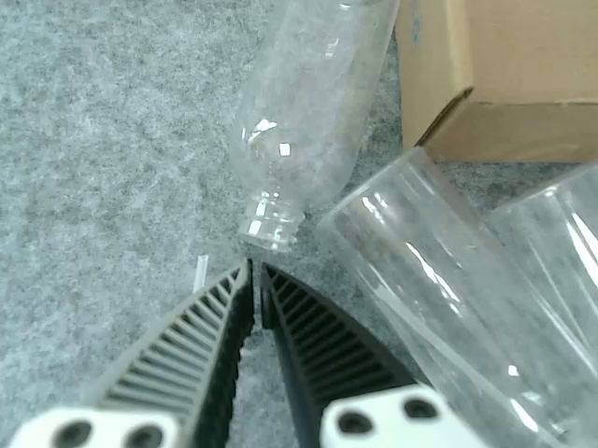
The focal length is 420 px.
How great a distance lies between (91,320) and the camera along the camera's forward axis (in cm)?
14.8

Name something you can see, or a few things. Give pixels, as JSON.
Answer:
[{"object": "clear bottle", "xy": [304, 130]}, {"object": "cardboard box", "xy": [494, 83]}]

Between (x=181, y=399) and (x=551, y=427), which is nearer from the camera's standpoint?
(x=181, y=399)

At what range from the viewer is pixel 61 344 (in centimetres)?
14.5

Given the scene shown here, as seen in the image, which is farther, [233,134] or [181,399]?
[233,134]

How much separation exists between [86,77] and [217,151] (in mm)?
65

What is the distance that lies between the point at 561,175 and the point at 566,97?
0.056m

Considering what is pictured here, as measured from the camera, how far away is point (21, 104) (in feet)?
0.564

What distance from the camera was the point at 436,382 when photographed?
0.140 meters

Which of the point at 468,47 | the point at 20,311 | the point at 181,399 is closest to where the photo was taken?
the point at 181,399

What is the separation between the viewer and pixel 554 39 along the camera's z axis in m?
0.182

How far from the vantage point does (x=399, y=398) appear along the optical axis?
78 millimetres

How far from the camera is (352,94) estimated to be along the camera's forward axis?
0.549 feet

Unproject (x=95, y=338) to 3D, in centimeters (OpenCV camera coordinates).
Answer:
(-7.0, 3.9, 14.6)

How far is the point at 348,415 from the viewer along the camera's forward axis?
75mm

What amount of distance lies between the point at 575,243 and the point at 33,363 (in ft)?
0.638

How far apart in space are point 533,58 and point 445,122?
0.080 metres

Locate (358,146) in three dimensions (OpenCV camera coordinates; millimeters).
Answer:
(24, -32, 169)
